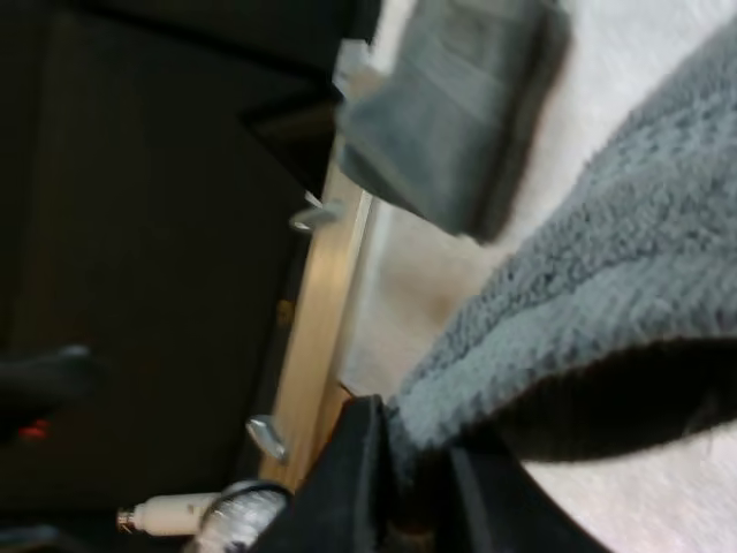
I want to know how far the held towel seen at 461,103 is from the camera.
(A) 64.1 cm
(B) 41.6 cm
(B) 41.6 cm
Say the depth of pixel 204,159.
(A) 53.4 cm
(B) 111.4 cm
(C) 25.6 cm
(B) 111.4 cm
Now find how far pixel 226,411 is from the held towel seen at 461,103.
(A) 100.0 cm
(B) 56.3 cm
(A) 100.0 cm
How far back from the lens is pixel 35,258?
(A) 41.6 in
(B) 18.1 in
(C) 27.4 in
(A) 41.6 in
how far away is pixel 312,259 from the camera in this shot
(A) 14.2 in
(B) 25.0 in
(B) 25.0 in
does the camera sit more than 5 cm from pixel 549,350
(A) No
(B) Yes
(B) Yes
